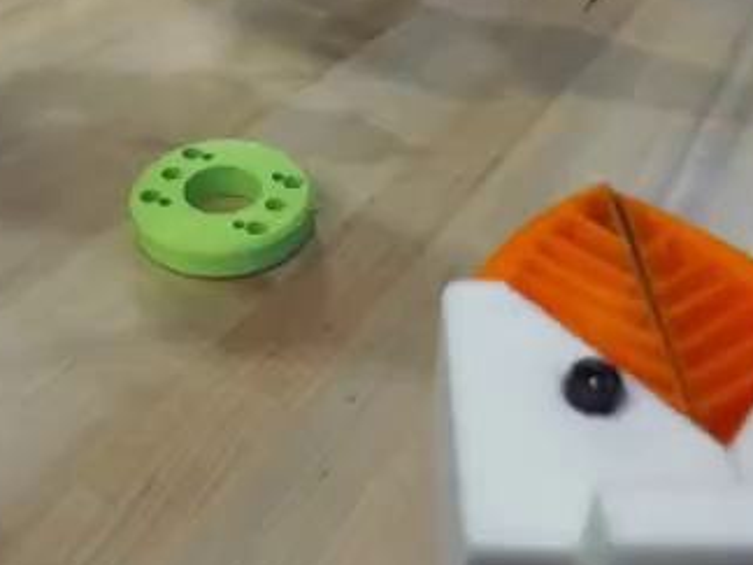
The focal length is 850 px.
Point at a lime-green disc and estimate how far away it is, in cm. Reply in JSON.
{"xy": [221, 194], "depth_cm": 43.9}
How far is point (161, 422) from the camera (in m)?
0.333
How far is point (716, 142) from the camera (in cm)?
52.4
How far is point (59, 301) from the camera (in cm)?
37.8
